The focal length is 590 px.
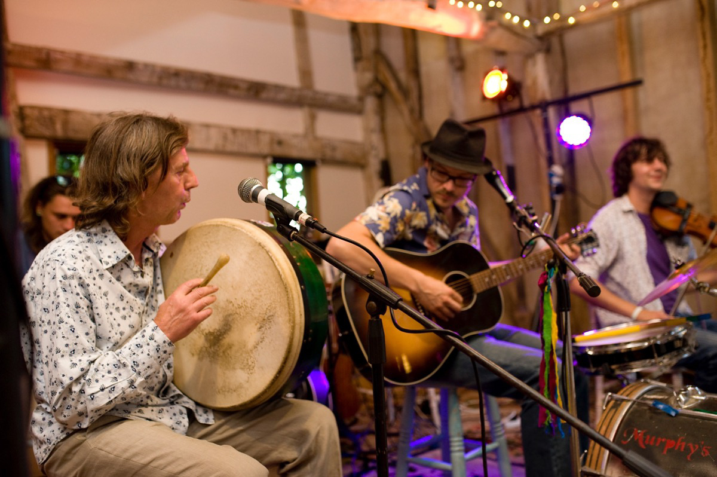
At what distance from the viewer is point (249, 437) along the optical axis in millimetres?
1869

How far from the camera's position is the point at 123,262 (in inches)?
70.5

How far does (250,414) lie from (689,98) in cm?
447

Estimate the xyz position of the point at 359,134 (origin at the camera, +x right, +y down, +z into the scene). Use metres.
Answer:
(0.02, -1.21, 6.84)

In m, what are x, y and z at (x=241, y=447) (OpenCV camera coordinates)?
(-0.37, 0.66, 1.87)

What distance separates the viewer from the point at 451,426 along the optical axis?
7.94ft

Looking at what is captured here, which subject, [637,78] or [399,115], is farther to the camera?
[399,115]

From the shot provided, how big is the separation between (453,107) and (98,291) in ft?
16.7

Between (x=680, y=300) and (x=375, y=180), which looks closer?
(x=680, y=300)

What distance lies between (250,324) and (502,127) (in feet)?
14.9

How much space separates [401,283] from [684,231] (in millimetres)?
1948

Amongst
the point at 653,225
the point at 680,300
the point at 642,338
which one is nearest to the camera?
the point at 642,338

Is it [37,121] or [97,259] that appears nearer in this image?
[97,259]

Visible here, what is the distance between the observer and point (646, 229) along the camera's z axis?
3.40m

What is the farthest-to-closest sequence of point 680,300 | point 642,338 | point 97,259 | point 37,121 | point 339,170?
point 339,170 > point 37,121 > point 680,300 > point 642,338 > point 97,259

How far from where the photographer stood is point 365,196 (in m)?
6.78

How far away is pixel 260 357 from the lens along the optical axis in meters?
1.79

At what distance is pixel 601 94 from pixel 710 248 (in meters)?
2.10

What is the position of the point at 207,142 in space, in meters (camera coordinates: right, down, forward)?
(-1.36, -0.87, 5.31)

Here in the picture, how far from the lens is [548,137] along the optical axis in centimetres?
523

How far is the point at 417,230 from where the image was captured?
2.74m

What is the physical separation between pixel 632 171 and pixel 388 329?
2029mm

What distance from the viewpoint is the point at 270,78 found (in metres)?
6.00
